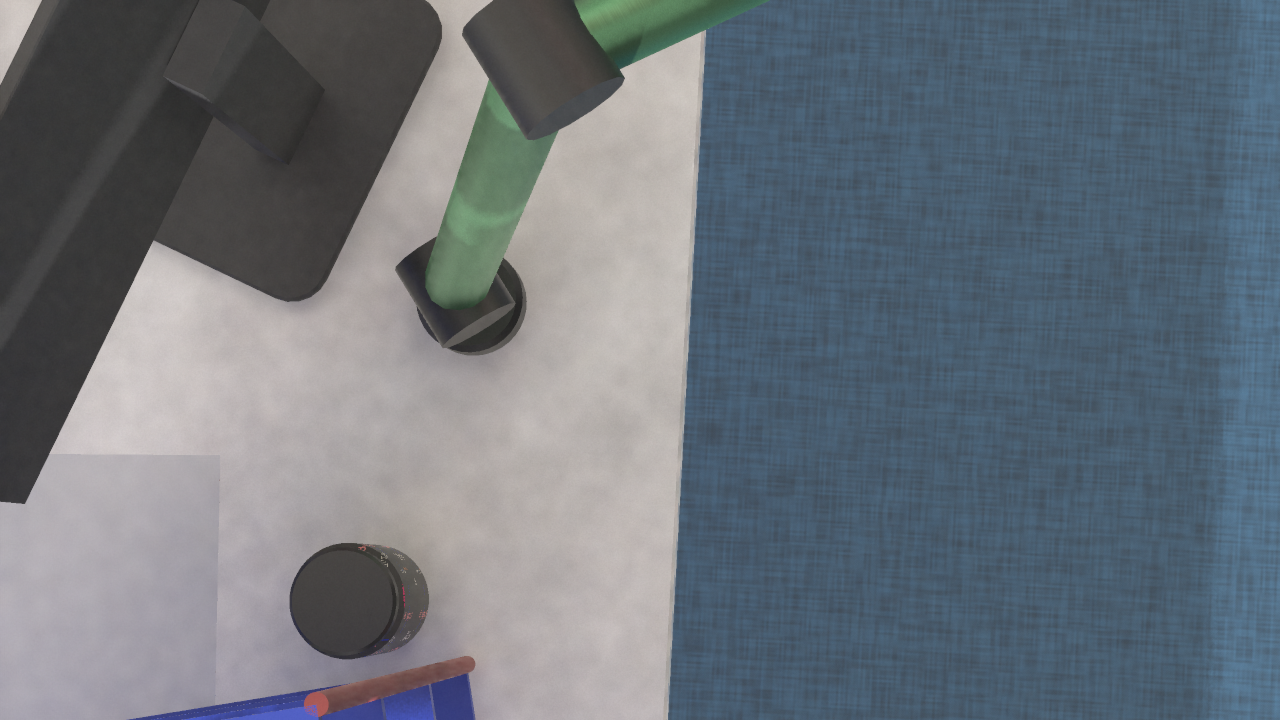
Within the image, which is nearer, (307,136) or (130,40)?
(130,40)

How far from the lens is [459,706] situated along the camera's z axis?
5.902ft

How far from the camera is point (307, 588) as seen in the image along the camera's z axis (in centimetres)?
168.2

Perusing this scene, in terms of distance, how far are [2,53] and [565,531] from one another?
1.616ft

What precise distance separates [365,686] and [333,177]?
1.827ft

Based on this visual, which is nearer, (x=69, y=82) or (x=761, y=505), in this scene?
(x=69, y=82)

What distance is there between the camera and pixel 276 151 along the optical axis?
1.78 metres

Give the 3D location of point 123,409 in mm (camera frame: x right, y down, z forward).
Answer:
(-339, 33, 1836)

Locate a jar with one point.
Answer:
(358,600)

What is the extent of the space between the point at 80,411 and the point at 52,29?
51.9 centimetres

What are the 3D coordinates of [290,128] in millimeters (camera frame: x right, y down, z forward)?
(-224, -148, 1792)

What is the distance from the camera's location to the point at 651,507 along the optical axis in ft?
5.95

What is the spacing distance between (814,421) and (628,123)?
748 mm

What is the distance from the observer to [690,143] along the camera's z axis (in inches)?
72.02

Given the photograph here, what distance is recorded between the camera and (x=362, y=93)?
1834 millimetres

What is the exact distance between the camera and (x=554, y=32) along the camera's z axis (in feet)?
4.10

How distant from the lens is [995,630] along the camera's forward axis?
8.226 feet

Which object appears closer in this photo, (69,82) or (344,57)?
(69,82)
